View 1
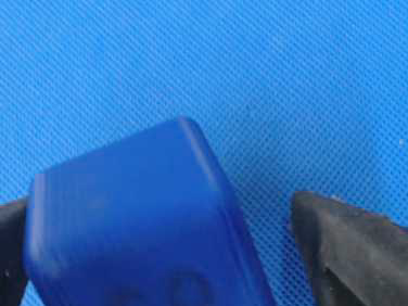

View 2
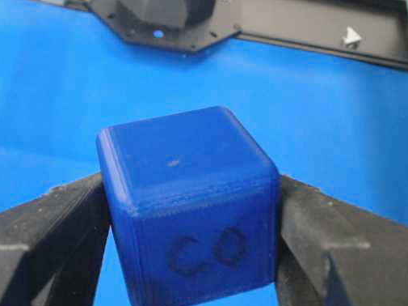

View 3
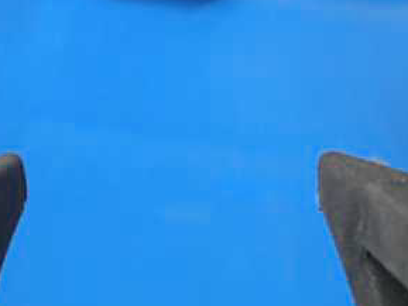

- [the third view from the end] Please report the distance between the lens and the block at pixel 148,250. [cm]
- Approx. 12.1 centimeters.
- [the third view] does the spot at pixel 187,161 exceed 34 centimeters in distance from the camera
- Yes.
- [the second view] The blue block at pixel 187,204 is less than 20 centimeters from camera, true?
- Yes.
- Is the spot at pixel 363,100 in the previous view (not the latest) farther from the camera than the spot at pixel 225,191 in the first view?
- Yes.
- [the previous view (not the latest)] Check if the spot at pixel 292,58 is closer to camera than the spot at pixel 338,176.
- No.
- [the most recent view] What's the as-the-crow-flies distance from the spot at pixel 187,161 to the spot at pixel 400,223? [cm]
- Approx. 46.2 centimeters.
